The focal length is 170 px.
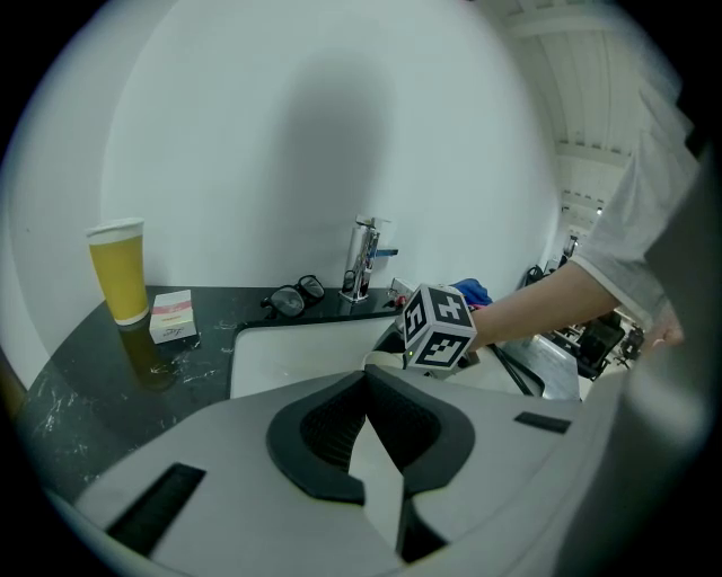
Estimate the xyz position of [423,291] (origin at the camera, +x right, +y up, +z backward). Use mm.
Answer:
(71, -9, -194)

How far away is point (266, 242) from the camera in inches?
11.49

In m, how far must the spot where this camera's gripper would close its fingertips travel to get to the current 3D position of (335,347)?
0.15

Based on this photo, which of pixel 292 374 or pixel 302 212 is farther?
pixel 302 212

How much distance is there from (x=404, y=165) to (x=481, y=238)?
1.730ft

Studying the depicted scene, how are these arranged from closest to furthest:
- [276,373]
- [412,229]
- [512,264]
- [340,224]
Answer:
1. [276,373]
2. [340,224]
3. [412,229]
4. [512,264]

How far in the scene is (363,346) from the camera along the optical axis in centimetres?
26.5

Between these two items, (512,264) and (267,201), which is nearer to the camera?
(267,201)

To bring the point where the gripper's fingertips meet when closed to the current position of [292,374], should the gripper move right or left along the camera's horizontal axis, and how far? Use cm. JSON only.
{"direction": "left", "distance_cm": 9.2}

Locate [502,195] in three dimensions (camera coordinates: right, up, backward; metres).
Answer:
(0.679, 0.434, -0.641)

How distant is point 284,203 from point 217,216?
123mm

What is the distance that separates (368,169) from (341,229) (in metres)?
0.14

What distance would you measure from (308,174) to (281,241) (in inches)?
5.43

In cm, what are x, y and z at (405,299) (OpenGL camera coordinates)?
(10.3, -3.7, -41.1)

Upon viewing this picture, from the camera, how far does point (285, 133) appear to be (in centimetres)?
22.5

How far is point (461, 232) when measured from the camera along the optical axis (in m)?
0.57

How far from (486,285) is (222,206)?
1.20m

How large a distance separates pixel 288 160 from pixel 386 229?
26.3 cm

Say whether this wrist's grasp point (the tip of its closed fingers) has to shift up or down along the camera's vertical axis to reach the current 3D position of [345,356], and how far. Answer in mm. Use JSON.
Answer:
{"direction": "down", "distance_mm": 52}

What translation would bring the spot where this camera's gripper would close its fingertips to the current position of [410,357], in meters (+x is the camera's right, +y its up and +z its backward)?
(0.045, -0.030, -0.070)

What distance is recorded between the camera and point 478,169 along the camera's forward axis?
49.1cm

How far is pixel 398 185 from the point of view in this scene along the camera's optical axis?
37.5 cm

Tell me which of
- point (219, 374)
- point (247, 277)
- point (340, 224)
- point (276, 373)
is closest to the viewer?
point (219, 374)

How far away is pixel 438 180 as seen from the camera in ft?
1.40

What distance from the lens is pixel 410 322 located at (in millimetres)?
203

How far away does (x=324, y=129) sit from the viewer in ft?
0.82

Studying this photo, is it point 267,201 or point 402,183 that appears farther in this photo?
point 402,183
